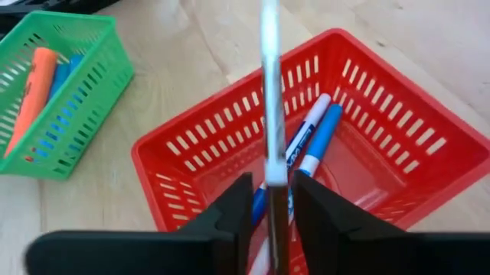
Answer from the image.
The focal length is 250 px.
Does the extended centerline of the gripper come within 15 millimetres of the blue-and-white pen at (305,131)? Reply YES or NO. NO
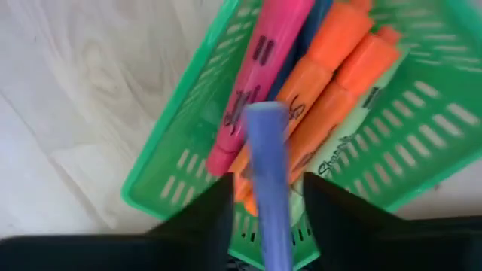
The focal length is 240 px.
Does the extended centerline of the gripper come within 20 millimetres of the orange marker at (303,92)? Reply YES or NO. NO
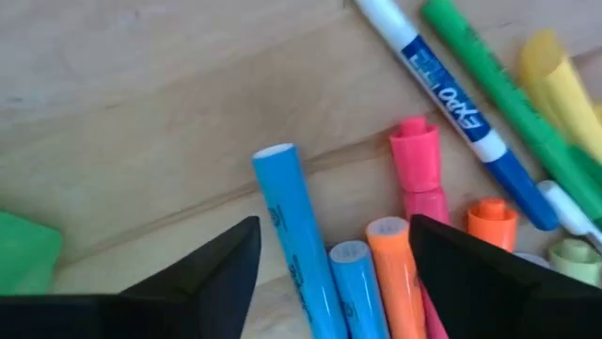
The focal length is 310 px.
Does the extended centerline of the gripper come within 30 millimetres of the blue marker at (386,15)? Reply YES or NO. NO
